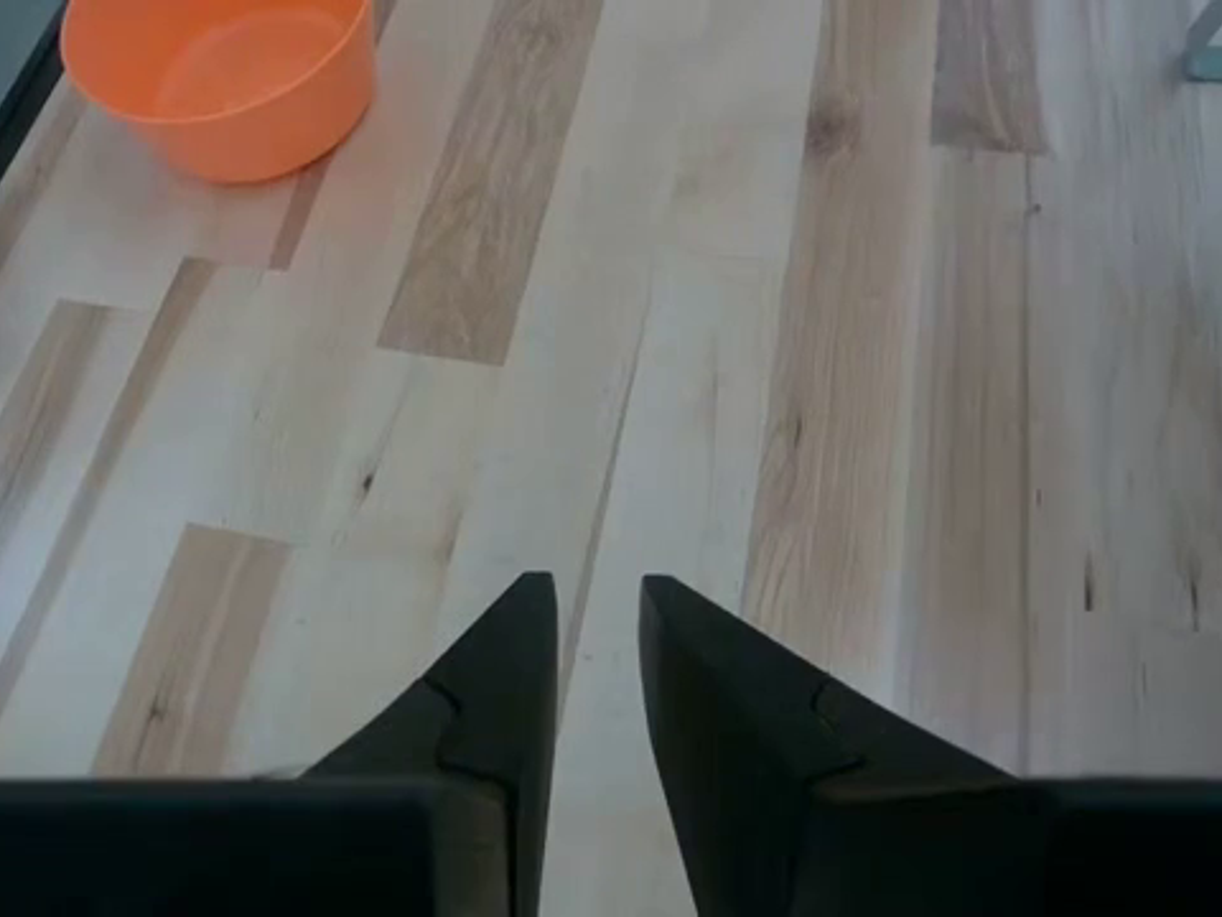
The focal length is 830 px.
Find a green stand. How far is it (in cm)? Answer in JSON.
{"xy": [1218, 64], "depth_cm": 29.3}
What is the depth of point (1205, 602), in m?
0.224
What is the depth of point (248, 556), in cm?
26.2
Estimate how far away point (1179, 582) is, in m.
0.227
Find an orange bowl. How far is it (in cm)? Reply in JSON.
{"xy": [235, 77], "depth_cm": 34.8}
